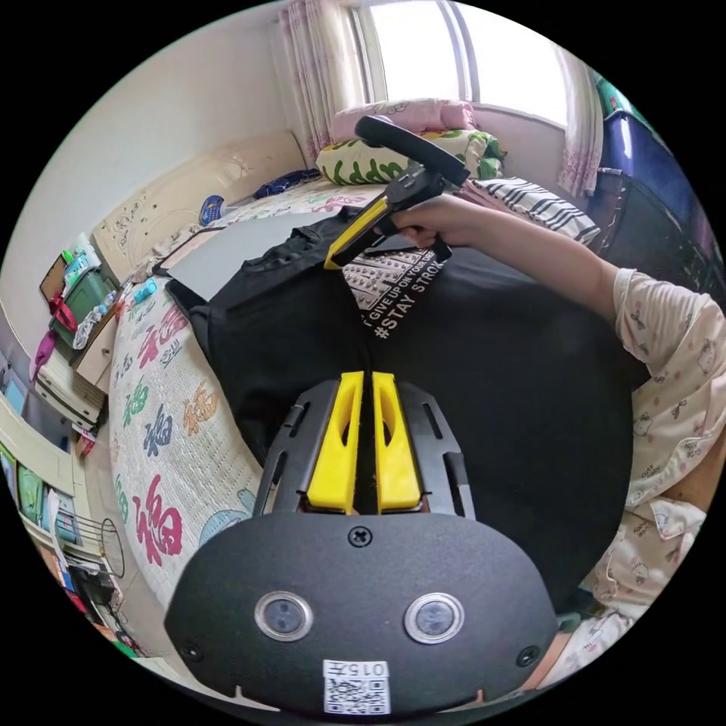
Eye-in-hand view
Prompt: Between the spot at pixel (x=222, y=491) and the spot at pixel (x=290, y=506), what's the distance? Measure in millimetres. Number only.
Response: 278

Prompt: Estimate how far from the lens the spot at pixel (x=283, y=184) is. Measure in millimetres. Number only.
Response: 1686

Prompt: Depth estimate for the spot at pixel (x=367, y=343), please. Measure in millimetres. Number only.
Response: 301

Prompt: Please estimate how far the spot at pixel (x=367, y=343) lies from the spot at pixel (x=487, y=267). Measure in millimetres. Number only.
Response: 302

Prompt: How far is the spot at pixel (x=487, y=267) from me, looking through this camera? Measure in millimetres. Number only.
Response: 360

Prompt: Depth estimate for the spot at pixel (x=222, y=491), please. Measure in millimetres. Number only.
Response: 226

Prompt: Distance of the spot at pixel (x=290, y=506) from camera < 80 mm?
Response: yes

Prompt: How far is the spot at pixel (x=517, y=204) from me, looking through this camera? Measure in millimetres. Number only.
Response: 552

